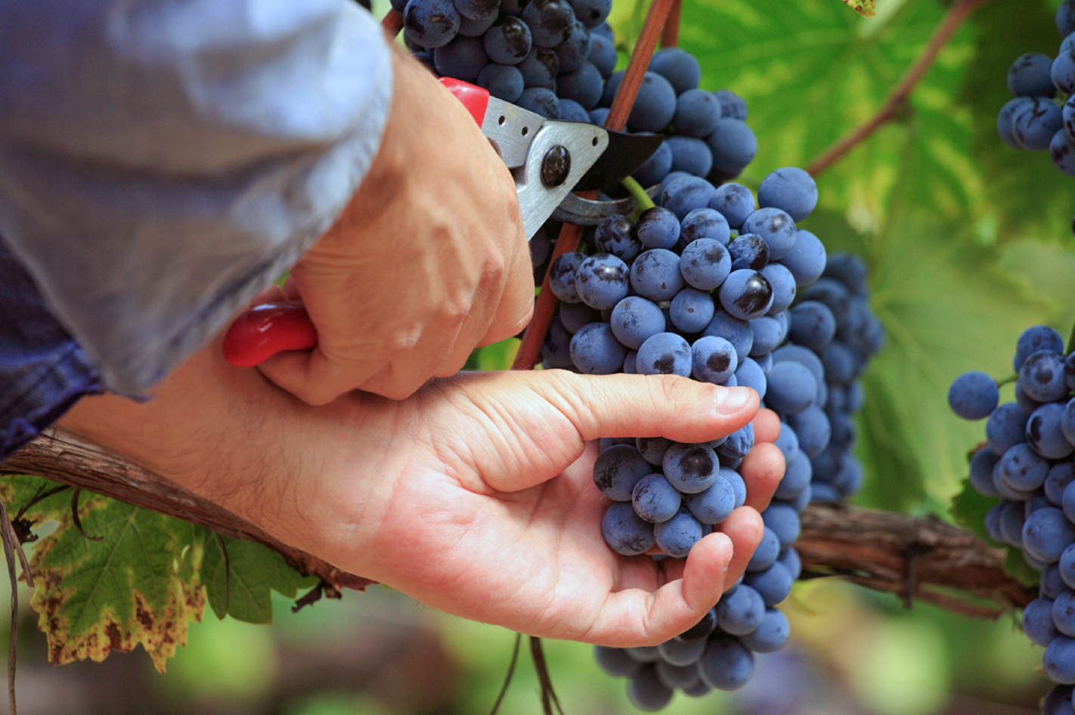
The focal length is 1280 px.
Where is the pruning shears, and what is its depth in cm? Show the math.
Location: (537, 190)
Edges: (224, 351), (659, 135)
Span in pixels = √((659 − 224)² + (351 − 135)²) = 486 px
Actual span ≈ 15.1 cm
Distance = focal length × actual span ÷ span in pixels = 1280 × 15.1 ÷ 486 = 39.8 cm
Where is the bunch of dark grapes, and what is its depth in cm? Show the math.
Location: (718, 335)
Edges: (710, 688), (723, 185)
Span in pixels = √((723 − 710)² + (688 − 185)²) = 503 px
Actual span ≈ 15.9 cm
Distance = focal length × actual span ÷ span in pixels = 1280 × 15.9 ÷ 503 = 40.5 cm
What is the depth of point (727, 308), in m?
0.387
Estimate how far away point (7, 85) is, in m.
0.271
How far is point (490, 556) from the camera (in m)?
0.397
